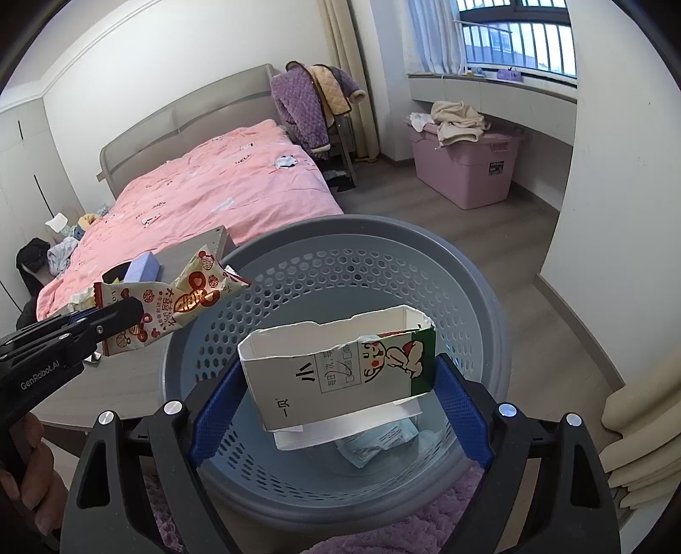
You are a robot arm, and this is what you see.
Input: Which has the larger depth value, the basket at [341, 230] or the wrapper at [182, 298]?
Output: The basket, it's more distant.
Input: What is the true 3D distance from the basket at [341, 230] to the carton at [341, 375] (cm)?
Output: Roughly 18.4 centimetres.
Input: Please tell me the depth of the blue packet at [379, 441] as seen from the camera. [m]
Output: Approximately 0.299 metres.
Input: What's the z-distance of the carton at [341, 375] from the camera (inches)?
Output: The camera is 3.8 inches from the carton at [341, 375].
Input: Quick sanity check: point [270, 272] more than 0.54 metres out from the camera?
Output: No
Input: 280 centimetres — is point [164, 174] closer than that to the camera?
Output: Yes
